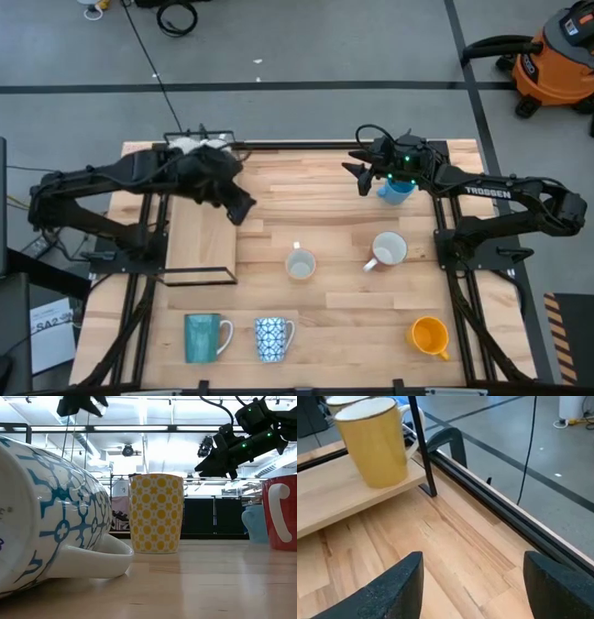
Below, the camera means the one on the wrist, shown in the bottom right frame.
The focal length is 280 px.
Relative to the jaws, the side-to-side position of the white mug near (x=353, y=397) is 6.6 inches to the left.
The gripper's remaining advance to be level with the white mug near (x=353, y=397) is 15.5 inches.
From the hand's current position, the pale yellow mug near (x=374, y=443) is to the left.
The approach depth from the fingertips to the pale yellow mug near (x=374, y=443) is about 12.5 inches.
